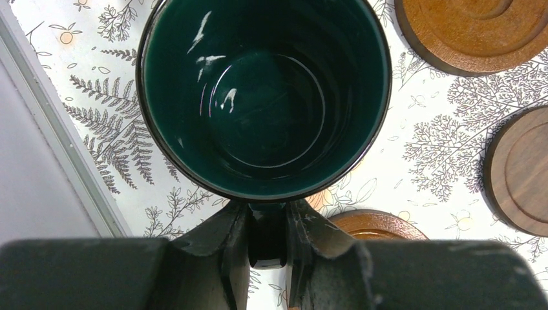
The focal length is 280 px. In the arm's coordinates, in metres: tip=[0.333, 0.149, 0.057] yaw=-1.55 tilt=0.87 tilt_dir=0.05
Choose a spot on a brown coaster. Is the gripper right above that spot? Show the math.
Brown coaster: pixel (378, 223)
Spot straight below the gripper: (271, 192)
Gap right in the image ≈ 0.070 m
Gap up in the image ≈ -0.025 m
Image right, in the arm's axes = (cos(yaw), sin(yaw)) = (cos(-1.55), sin(-1.55)) = (0.021, -1.000)
Image up, in the arm's axes = (-sin(yaw), cos(yaw)) = (1.000, 0.021)
Move = gap right * image right + gap up * image up = 0.070 * (0.021, -1.000) + (-0.025) * (1.000, 0.021) = (-0.024, -0.071) m
New position = tip + move = (0.333, 0.149) + (-0.024, -0.071) = (0.309, 0.078) m
Distance to move = sqrt((-0.024)^2 + (-0.071)^2) = 0.075 m
Lined up (within 0.02 m)? 0.075 >= 0.02, so no
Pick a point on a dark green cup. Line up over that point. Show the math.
Dark green cup: pixel (264, 97)
Spot straight below the gripper: (271, 192)
Gap right in the image ≈ -0.004 m
Gap up in the image ≈ 0.050 m
Image right, in the arm's axes = (cos(yaw), sin(yaw)) = (cos(-1.55), sin(-1.55)) = (0.021, -1.000)
Image up, in the arm's axes = (-sin(yaw), cos(yaw)) = (1.000, 0.021)
Move = gap right * image right + gap up * image up = -0.004 * (0.021, -1.000) + 0.050 * (1.000, 0.021) = (0.050, 0.005) m
New position = tip + move = (0.333, 0.149) + (0.050, 0.005) = (0.383, 0.154) m
Distance to move = sqrt(0.050^2 + 0.005^2) = 0.050 m
Lined up already (within 0.02 m)? 0.050 >= 0.02, so no
